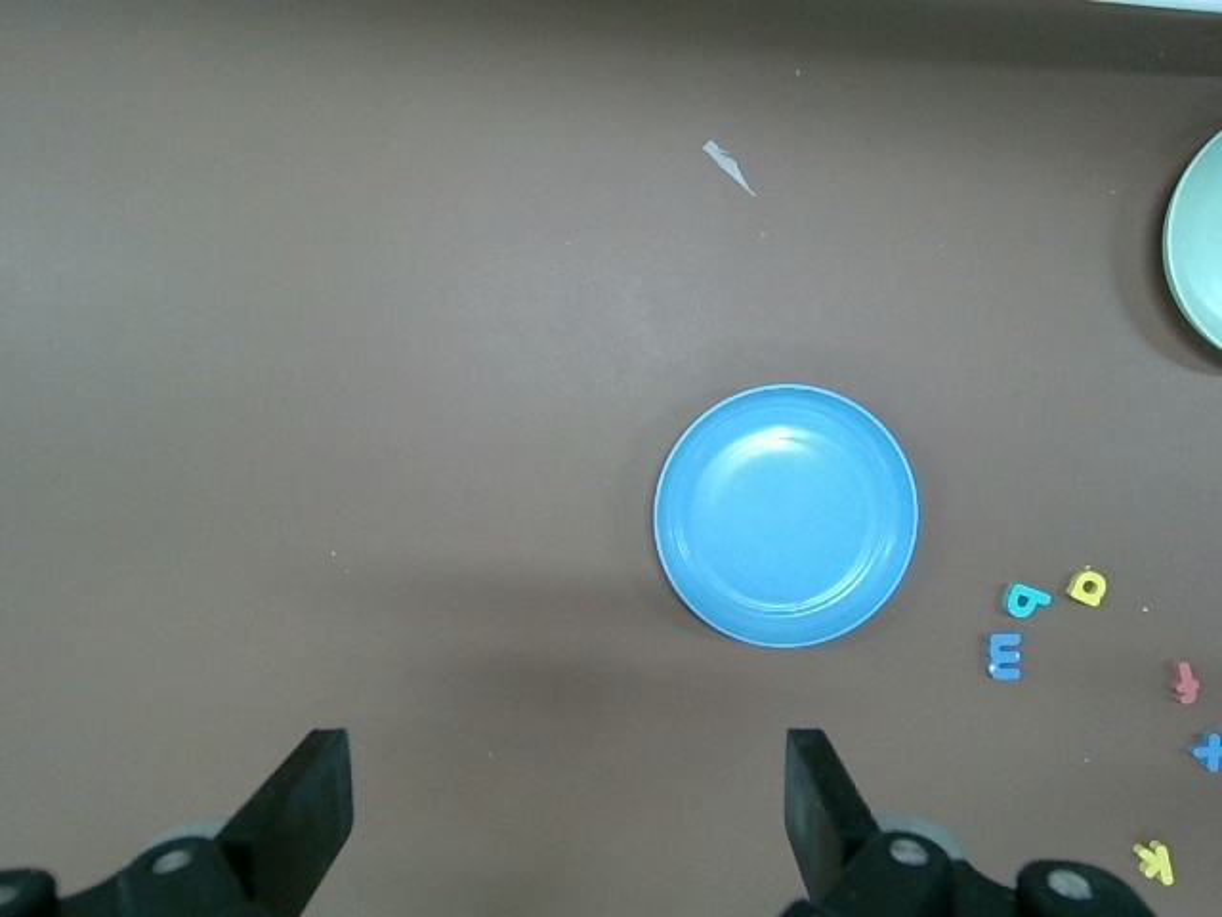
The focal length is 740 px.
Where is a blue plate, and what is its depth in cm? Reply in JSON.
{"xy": [787, 488], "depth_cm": 56.3}
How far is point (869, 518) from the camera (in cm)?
56.1
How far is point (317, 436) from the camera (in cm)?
57.3
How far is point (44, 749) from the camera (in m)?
0.587
